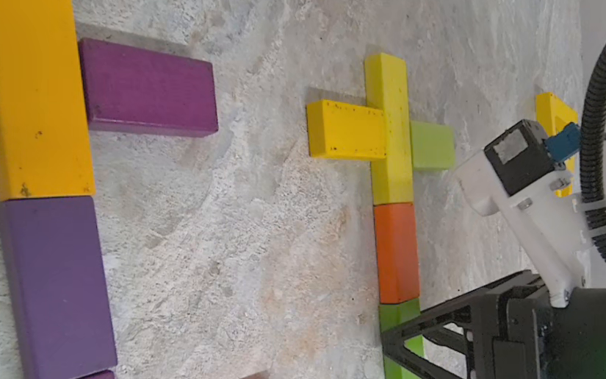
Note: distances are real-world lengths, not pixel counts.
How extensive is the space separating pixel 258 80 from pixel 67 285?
0.138 metres

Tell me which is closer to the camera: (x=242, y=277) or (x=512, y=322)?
(x=242, y=277)

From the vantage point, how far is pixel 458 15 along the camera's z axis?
17.20 inches

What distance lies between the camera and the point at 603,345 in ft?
0.833

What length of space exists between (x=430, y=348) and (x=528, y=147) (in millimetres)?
153

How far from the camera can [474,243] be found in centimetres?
42.6

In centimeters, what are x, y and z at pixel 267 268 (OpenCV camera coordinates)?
(-1.9, 3.9, 25.0)

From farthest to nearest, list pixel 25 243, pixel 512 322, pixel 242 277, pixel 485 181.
pixel 485 181 → pixel 512 322 → pixel 242 277 → pixel 25 243

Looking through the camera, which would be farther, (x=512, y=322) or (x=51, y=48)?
(x=512, y=322)

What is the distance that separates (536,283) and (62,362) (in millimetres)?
249

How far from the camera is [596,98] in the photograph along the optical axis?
23.6cm

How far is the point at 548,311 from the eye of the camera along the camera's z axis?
0.884 feet

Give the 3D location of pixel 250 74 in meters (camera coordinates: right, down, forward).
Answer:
(-0.027, -0.052, 0.257)

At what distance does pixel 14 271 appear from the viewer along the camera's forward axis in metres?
0.158

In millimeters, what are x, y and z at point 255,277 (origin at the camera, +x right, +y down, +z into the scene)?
(-24, 42, 244)

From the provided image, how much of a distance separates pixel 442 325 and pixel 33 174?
0.245 meters

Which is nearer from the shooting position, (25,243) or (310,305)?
(25,243)

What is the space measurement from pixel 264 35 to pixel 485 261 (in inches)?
11.18

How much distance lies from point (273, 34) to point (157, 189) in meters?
0.109

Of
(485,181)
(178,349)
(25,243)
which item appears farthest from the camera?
(485,181)

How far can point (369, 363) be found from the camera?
303 millimetres

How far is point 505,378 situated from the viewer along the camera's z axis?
26.7cm

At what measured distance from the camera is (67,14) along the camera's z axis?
17.8cm
